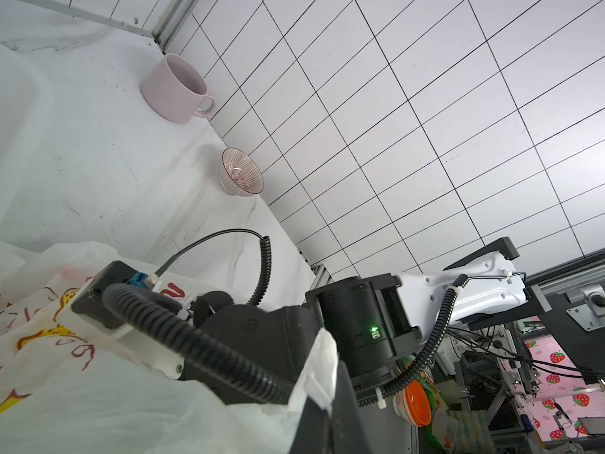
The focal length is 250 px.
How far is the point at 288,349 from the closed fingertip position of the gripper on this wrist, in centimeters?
5.3

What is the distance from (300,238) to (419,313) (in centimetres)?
56.3

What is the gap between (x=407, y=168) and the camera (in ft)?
1.984

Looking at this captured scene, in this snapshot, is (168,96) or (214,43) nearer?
(168,96)

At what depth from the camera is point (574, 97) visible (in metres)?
0.454

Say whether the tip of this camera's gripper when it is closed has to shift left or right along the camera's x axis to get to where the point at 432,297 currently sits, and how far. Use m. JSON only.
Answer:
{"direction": "right", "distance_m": 0.121}

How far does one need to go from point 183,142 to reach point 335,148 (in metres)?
0.350

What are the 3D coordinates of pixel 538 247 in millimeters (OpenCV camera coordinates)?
(561, 45, 561)

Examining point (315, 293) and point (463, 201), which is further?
point (463, 201)

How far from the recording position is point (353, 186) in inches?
26.24

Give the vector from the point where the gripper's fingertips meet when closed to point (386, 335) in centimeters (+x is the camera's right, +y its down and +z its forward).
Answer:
(6.3, 3.4, 11.3)

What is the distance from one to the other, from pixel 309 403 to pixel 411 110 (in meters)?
0.621

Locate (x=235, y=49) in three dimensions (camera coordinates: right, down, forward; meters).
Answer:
(-0.165, -0.415, 0.653)

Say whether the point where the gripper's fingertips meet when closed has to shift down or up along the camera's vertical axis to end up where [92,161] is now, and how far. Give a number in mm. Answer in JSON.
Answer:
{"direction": "up", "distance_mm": 142}

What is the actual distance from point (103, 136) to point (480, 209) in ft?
2.506

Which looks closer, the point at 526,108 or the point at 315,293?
the point at 315,293

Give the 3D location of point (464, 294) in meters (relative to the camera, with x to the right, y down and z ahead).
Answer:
(0.170, 0.066, 0.254)

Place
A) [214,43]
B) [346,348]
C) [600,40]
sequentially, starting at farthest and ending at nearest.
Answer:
1. [214,43]
2. [600,40]
3. [346,348]

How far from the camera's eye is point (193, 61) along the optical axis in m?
0.703

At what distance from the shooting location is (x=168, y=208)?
1.551ft

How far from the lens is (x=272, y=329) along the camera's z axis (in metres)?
0.151

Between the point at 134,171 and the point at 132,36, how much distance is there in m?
0.347

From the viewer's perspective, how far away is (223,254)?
52.3cm

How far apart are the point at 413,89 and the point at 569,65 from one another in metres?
0.276

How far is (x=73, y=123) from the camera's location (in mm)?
411

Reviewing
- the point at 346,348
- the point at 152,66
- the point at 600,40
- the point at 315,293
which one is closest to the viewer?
the point at 346,348

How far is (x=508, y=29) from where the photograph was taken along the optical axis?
1.506 ft
